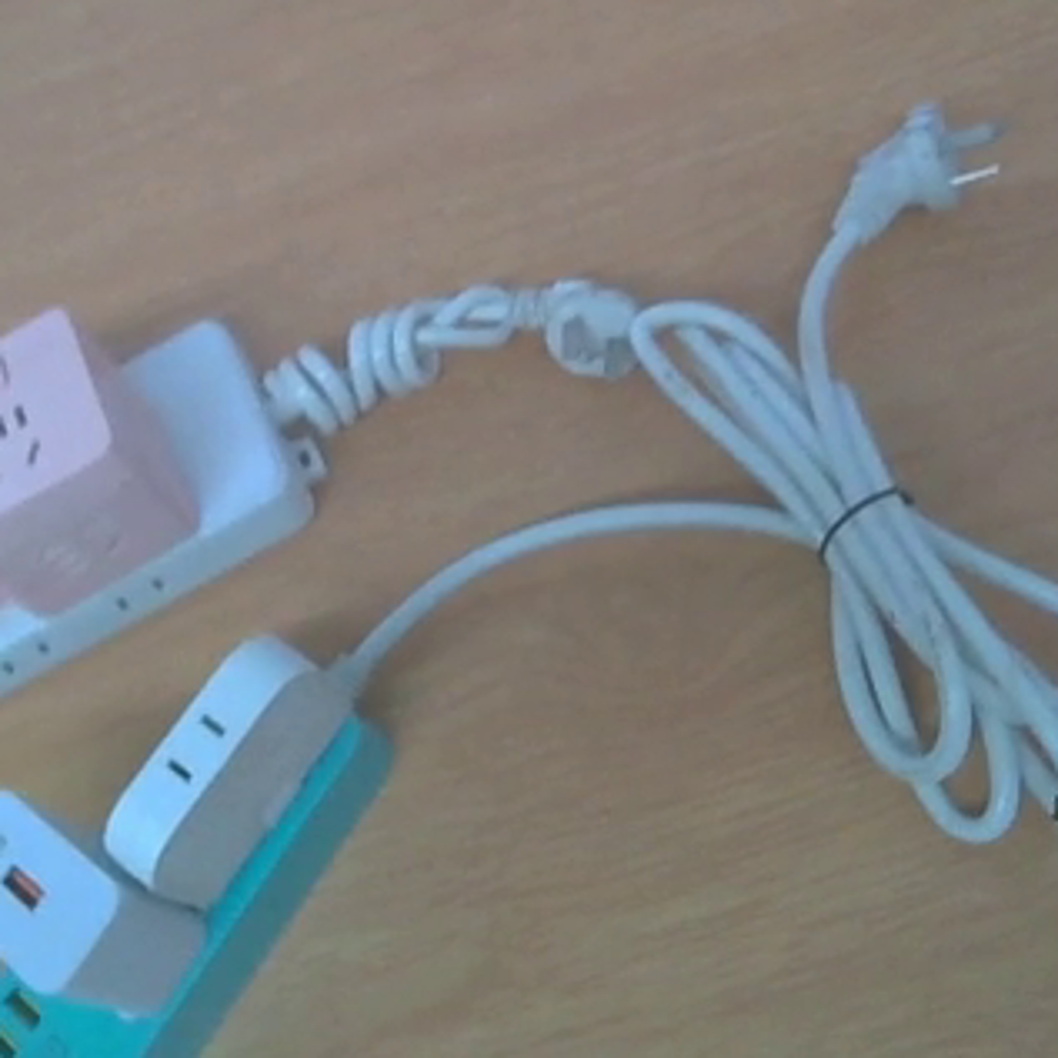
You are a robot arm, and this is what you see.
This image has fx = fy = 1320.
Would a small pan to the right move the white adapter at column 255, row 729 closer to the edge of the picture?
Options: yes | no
yes
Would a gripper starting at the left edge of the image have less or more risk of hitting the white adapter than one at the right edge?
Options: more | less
more
